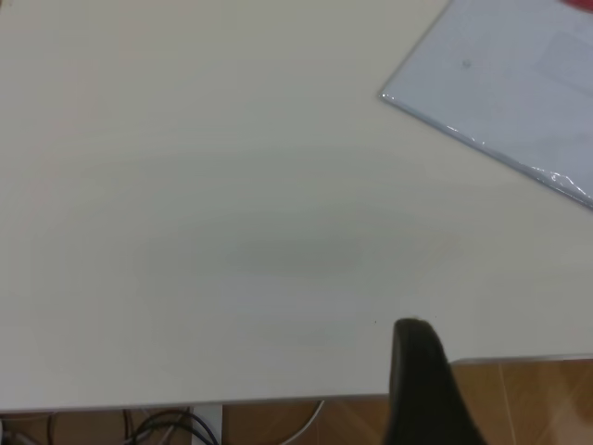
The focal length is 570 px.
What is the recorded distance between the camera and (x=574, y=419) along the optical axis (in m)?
1.24

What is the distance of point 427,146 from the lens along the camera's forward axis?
53.6 centimetres

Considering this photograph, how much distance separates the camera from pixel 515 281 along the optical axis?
0.48 metres

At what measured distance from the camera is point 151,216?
1.656 feet

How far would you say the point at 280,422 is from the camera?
1.18 meters

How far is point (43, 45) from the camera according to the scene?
0.59 meters

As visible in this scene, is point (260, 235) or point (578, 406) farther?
point (578, 406)

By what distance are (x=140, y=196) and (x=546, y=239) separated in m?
0.36

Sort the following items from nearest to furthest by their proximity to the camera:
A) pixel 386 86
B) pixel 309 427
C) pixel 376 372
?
pixel 376 372 → pixel 386 86 → pixel 309 427

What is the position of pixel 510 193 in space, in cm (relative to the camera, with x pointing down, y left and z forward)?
(-3.2, -18.7, 51.3)

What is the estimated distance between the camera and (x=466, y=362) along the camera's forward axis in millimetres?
448

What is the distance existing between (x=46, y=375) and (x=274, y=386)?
0.578ft

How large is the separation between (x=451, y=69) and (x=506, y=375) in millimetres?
900

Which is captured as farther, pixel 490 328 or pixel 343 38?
pixel 343 38

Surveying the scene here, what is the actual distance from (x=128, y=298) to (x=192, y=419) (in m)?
0.78

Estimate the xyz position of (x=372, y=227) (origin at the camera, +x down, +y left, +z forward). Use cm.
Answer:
(-0.2, -6.2, 49.9)

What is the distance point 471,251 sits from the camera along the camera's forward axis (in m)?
0.49

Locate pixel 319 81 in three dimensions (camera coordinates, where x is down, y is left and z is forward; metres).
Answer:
(-0.149, -0.016, 0.571)

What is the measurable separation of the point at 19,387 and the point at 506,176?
0.44 metres

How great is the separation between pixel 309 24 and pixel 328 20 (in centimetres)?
2.1

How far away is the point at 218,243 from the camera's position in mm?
492

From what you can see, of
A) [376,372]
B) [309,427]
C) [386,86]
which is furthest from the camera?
[309,427]

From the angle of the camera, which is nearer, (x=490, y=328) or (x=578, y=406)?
(x=490, y=328)
